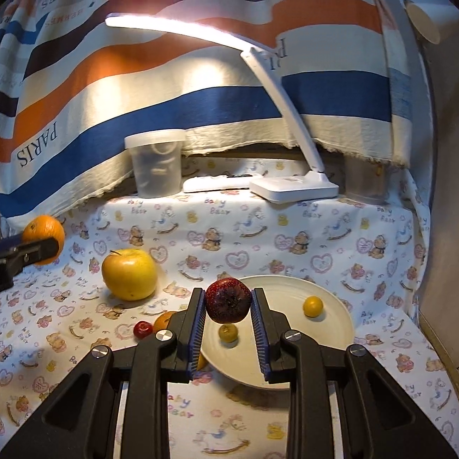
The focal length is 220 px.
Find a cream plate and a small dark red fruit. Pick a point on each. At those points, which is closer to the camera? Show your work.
Cream plate: at (331, 329), depth ≈ 23.9 cm
Small dark red fruit: at (227, 298), depth ≈ 11.1 cm
Depths: 11.1 < 23.9
Closer to the camera: small dark red fruit
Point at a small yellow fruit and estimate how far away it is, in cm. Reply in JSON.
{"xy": [228, 330], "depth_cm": 23.7}
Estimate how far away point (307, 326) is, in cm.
25.2
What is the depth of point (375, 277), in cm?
27.8
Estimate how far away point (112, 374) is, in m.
0.059
